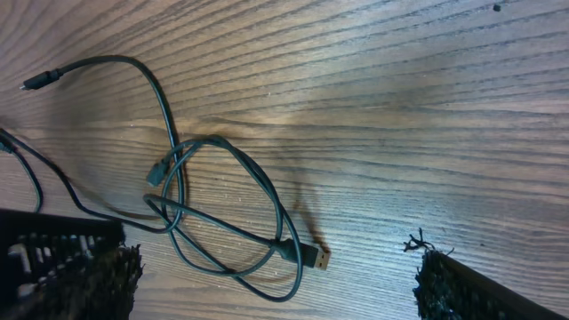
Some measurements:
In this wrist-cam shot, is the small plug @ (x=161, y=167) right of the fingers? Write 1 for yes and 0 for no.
0
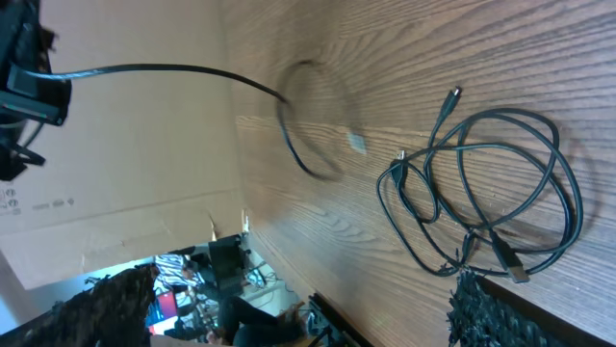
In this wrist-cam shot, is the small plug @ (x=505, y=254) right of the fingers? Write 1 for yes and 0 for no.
1
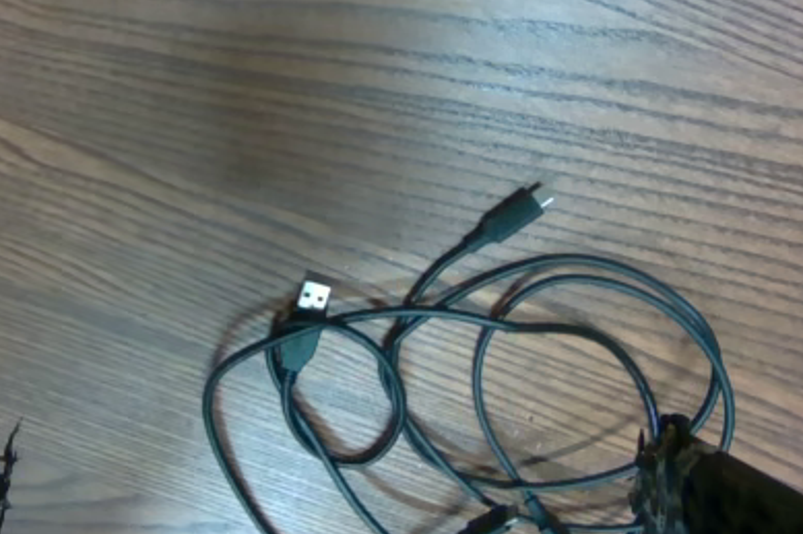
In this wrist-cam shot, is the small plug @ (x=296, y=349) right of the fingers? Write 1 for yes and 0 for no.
0
